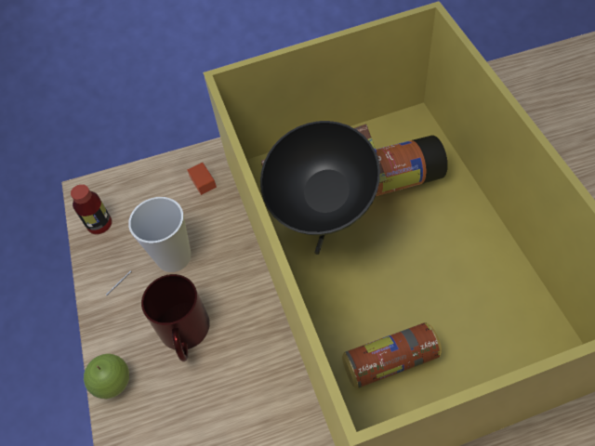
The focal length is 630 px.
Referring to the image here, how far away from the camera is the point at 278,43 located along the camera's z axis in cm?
227.6

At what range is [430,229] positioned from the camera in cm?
104.0

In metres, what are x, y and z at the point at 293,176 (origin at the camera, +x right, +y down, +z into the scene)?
(-0.006, -0.071, 0.948)

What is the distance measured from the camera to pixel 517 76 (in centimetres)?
121.8

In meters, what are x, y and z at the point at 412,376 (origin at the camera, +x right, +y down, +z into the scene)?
(0.165, 0.221, 0.906)

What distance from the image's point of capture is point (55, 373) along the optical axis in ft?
5.379

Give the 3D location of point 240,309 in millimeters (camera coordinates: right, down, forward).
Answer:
(-90, 137, 989)

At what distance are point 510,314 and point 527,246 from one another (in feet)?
0.370

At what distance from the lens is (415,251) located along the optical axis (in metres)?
1.019

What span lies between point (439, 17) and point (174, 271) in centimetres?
59.7

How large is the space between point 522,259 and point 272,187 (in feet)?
1.359

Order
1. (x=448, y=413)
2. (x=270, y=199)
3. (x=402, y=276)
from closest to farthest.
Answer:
1. (x=448, y=413)
2. (x=270, y=199)
3. (x=402, y=276)

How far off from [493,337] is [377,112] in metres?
0.469

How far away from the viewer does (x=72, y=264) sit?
1.059 metres

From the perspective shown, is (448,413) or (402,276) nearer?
(448,413)

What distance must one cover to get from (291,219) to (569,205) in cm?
37.6

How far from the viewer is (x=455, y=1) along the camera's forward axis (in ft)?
7.636

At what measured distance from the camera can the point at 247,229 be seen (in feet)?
3.512

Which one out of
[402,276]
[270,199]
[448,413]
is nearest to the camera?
[448,413]

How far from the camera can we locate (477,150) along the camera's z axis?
1.041 meters

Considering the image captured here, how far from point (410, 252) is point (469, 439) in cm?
30.4

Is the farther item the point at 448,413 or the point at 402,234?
the point at 402,234
